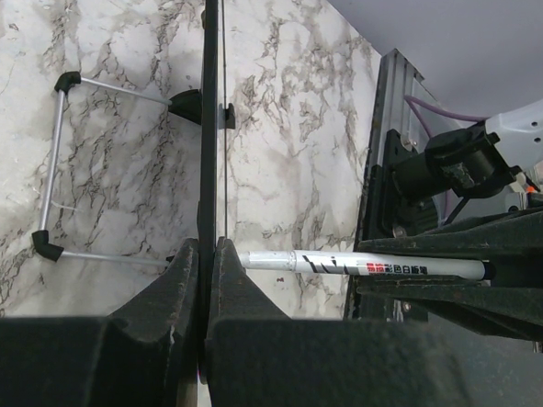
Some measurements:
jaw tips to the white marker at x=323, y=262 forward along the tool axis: 9 millimetres
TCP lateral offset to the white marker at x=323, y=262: right by 49 millimetres
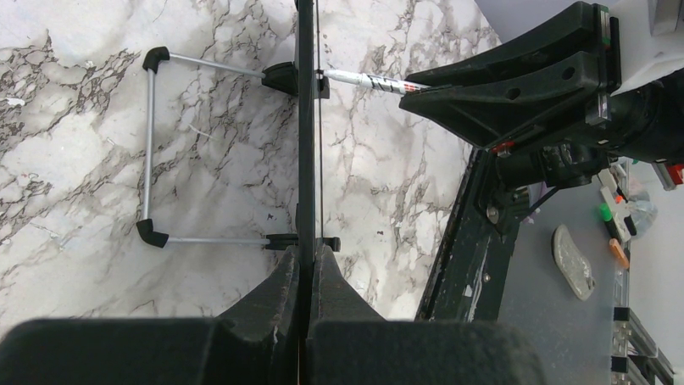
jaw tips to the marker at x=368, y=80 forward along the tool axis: 170 millimetres
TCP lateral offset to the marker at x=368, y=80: right by 39 millimetres
